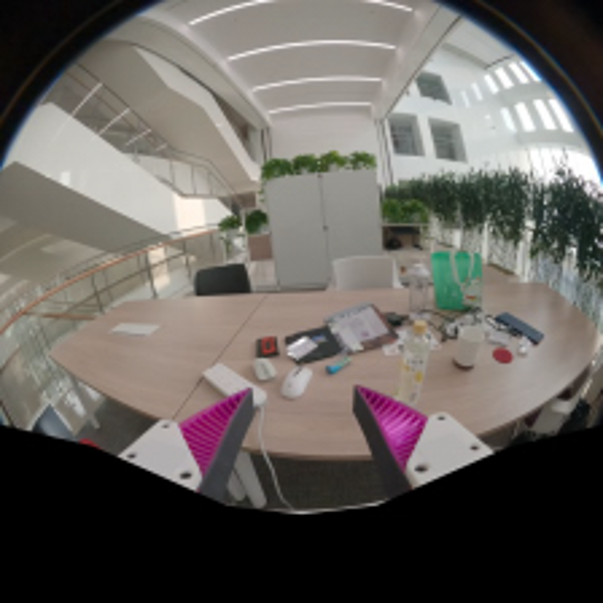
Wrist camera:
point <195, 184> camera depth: 17 feet
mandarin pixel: can't see any mandarin
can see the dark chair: yes
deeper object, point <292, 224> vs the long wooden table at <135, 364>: point <292, 224>
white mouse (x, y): <297, 383>
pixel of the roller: no roller in this image
